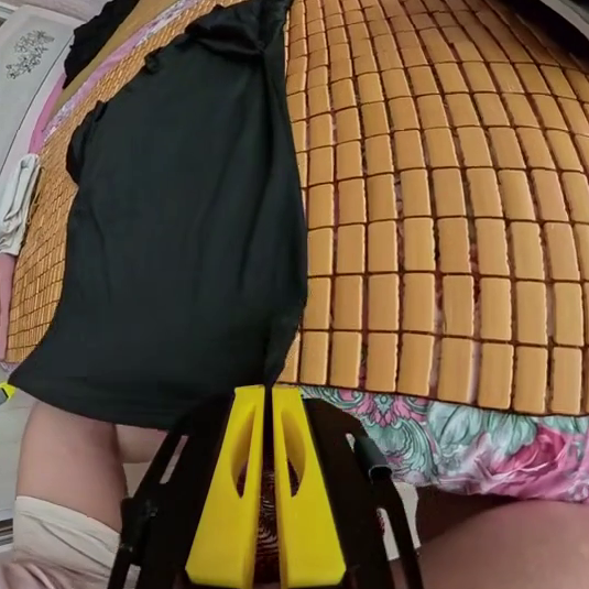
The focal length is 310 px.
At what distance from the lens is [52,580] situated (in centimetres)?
12.3

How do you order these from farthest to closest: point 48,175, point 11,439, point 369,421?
point 11,439
point 48,175
point 369,421

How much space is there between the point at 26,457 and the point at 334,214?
1.531 ft

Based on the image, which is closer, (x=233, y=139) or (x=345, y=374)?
(x=345, y=374)

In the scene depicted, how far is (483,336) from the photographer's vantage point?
0.487 feet

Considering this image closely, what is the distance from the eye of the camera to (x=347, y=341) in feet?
0.597

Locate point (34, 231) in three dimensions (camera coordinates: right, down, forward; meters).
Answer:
(-0.604, -0.197, 0.585)

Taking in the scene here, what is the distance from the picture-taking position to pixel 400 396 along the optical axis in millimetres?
162

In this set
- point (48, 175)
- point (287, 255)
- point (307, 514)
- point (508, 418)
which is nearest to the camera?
point (307, 514)

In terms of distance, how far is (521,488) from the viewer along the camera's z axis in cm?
12.8

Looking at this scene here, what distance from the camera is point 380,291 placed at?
181 mm

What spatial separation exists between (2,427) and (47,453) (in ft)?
3.423

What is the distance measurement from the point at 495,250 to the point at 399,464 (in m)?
0.138

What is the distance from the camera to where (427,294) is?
0.551ft

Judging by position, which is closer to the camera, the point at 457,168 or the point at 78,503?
the point at 457,168

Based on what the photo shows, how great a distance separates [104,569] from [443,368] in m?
0.341

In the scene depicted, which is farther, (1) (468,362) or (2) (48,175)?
(2) (48,175)

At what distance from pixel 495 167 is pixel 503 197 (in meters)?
0.022

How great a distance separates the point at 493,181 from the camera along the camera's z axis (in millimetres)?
165

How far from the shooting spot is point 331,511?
0.195 ft

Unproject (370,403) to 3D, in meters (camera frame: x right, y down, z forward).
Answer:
(0.046, 0.061, 0.169)

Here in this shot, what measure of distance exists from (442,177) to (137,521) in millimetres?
222

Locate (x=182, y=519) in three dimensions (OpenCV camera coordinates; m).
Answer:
(-0.026, 0.050, 0.054)
